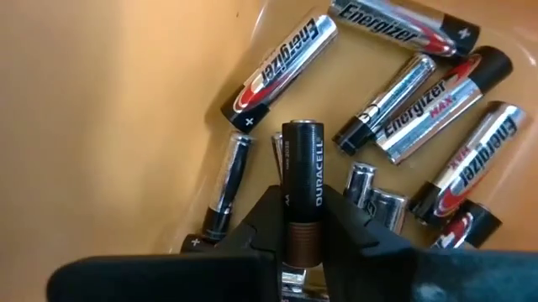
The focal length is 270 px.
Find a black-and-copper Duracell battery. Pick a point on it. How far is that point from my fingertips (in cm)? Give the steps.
Where the fingertips would meet: pixel (299, 197), depth ≈ 10.9 cm
Black-and-copper Duracell battery: pixel (301, 130), depth ≈ 8.3 cm
Ahead = object depth - fingertip depth = 8.3 - 10.9 = -2.6 cm
Right of the fingertips ≈ -0.2 cm
Down from the fingertips ≈ -2.5 cm
Total distance = √(ahead² + right² + down²) = √((-2.6)² + (-0.2)² + (-2.5)²) = 3.6 cm
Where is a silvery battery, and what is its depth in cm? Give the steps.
Position in the image: (462, 87)
Opposite edges: (384, 151), (503, 53)
Span in the image = √((503 - 384)² + (151 - 53)²) = 154 px
Actual span ≈ 5.3 cm
Depth = focal length × actual span / span in the image = 270 × 5.3 / 154 = 9.3 cm
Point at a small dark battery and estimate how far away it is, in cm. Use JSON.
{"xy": [475, 223], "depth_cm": 9.8}
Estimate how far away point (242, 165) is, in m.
0.105
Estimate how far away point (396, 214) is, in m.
0.100
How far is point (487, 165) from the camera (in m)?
0.099
